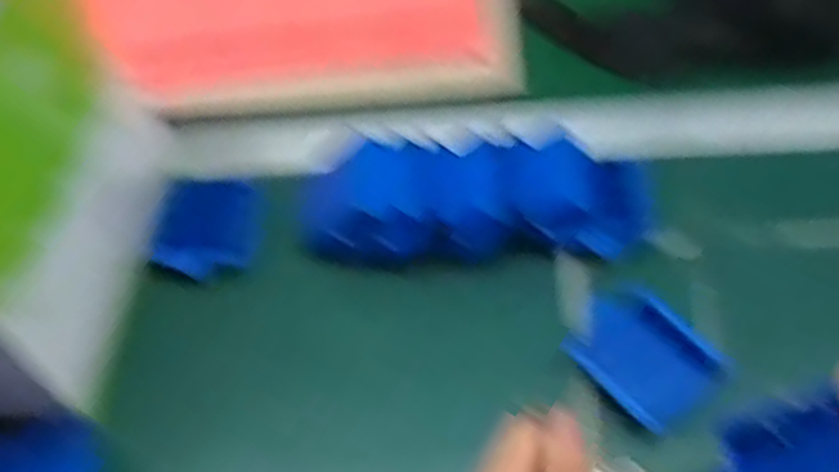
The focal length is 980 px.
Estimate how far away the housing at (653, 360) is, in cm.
57.6
